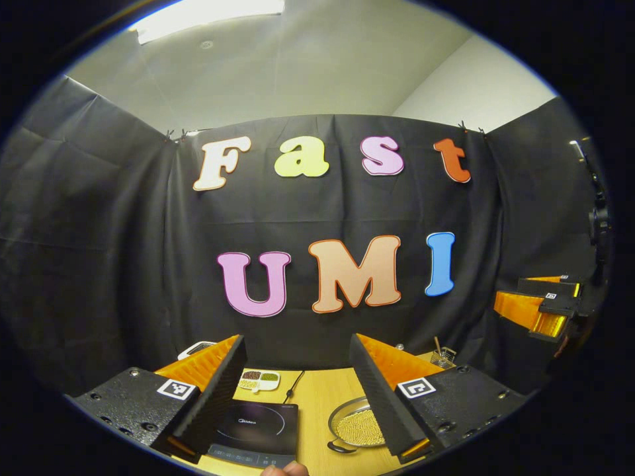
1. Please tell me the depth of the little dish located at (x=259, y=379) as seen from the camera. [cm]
62.6 cm
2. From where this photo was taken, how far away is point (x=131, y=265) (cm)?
62.0 cm
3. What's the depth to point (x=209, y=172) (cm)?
83.8 cm
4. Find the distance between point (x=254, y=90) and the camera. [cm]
145.9 cm
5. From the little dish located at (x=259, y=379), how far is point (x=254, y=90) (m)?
2.386 m
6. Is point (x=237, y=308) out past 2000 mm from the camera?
no
